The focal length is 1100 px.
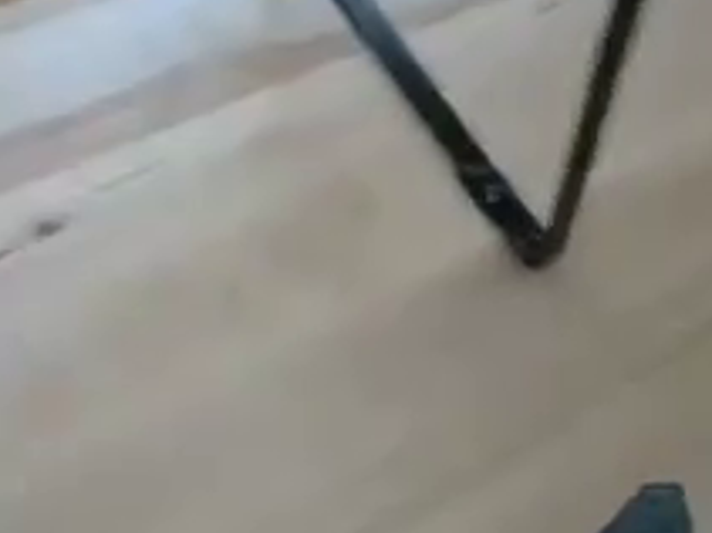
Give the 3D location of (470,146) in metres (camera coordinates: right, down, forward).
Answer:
(0.041, -0.042, 0.392)

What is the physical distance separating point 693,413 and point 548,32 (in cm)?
16.4

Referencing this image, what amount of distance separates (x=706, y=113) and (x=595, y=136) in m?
0.126

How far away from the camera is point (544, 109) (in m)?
0.404

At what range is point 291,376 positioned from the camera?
1.143 ft

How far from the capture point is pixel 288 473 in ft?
1.090

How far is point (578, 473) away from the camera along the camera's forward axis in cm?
33.2

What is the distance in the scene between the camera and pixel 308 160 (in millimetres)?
390

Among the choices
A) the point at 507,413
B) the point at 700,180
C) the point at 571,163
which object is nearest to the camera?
the point at 571,163

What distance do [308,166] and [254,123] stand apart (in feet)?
0.081

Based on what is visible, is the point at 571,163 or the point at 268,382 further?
the point at 268,382

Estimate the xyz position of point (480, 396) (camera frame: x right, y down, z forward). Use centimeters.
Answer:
(3.9, 4.1, 34.5)

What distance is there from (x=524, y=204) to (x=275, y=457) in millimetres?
121

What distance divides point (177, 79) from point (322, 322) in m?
0.106

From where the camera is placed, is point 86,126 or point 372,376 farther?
point 86,126

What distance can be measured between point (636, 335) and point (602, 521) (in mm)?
67

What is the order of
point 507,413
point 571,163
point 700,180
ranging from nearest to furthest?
point 571,163 < point 507,413 < point 700,180

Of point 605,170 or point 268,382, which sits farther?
point 605,170

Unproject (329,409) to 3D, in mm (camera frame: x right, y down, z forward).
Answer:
(-7, 44, 343)

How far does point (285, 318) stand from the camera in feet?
1.177

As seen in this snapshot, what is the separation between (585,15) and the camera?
0.430 m

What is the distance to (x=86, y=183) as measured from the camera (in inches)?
15.10

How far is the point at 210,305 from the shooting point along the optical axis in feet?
1.185
